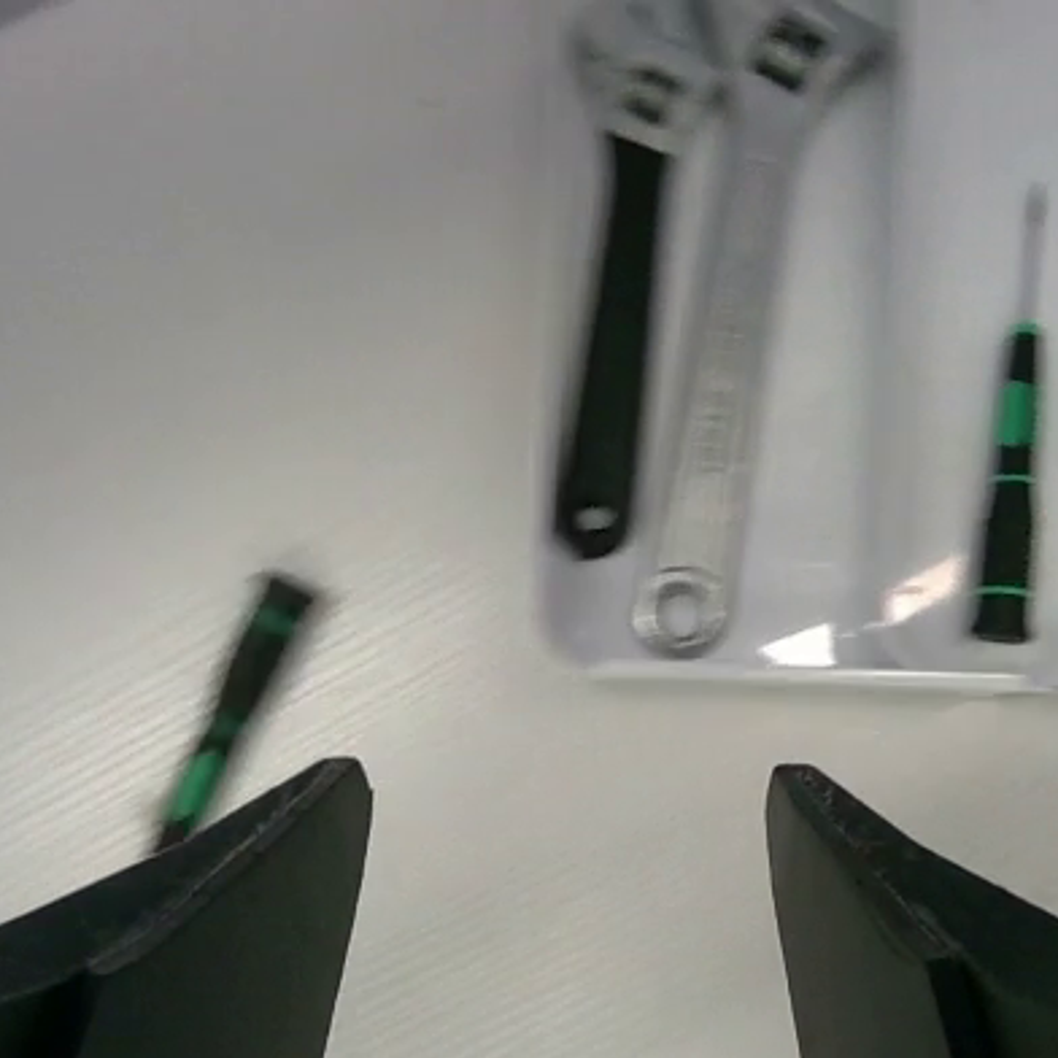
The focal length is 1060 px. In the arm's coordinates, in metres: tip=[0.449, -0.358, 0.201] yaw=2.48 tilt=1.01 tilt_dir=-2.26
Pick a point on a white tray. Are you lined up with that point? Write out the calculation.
White tray: pixel (1002, 95)
Going straight down, the gripper lands at: (569, 793)
Error right in the picture ≈ 0.136 m
Error up in the picture ≈ 0.219 m
Picture right, in the arm's axes = (cos(yaw), sin(yaw)) = (cos(2.48), sin(2.48)) = (-0.789, 0.614)
Picture up, in the arm's axes = (-sin(yaw), cos(yaw)) = (-0.614, -0.789)
Move = error right * picture right + error up * picture up = 0.136 * (-0.789, 0.614) + 0.219 * (-0.614, -0.789) = (-0.242, -0.089) m
Goal = tip + move = (0.449, -0.358) + (-0.242, -0.089) = (0.207, -0.447) m
Length of the move = sqrt((-0.242)^2 + (-0.089)^2) = 0.258 m
Lined up (within 0.02 m)? 0.258 >= 0.02, so no
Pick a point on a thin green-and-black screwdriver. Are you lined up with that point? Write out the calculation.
Thin green-and-black screwdriver: pixel (1008, 538)
Going straight down, the gripper lands at: (569, 793)
Error right in the picture ≈ 0.130 m
Error up in the picture ≈ 0.075 m
Picture right, in the arm's axes = (cos(yaw), sin(yaw)) = (cos(2.48), sin(2.48)) = (-0.789, 0.614)
Picture up, in the arm's axes = (-sin(yaw), cos(yaw)) = (-0.614, -0.789)
Move = error right * picture right + error up * picture up = 0.130 * (-0.789, 0.614) + 0.075 * (-0.614, -0.789) = (-0.149, 0.021) m
Goal = tip + move = (0.449, -0.358) + (-0.149, 0.021) = (0.300, -0.337) m
Length of the move = sqrt((-0.149)^2 + 0.021^2) = 0.150 m
Lined up (within 0.02 m)? 0.150 >= 0.02, so no
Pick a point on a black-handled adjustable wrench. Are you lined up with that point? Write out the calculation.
Black-handled adjustable wrench: pixel (643, 55)
Going straight down, the gripper lands at: (569, 793)
Error right in the picture ≈ 0.022 m
Error up in the picture ≈ 0.227 m
Picture right, in the arm's axes = (cos(yaw), sin(yaw)) = (cos(2.48), sin(2.48)) = (-0.789, 0.614)
Picture up, in the arm's axes = (-sin(yaw), cos(yaw)) = (-0.614, -0.789)
Move = error right * picture right + error up * picture up = 0.022 * (-0.789, 0.614) + 0.227 * (-0.614, -0.789) = (-0.157, -0.166) m
Goal = tip + move = (0.449, -0.358) + (-0.157, -0.166) = (0.292, -0.524) m
Length of the move = sqrt((-0.157)^2 + (-0.166)^2) = 0.228 m
Lined up (within 0.02 m)? 0.228 >= 0.02, so no
